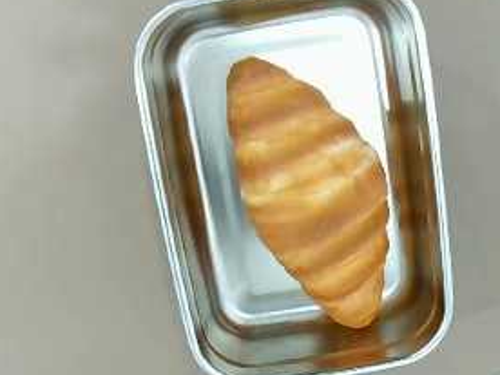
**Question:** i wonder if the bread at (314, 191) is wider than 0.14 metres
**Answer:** no

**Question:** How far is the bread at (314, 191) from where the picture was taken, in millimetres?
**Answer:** 296 millimetres

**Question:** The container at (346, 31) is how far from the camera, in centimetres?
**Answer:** 32.0 centimetres

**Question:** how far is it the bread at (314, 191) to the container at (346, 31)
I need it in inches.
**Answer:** 3.4 inches

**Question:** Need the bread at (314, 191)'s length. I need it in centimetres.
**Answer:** 12.0 centimetres

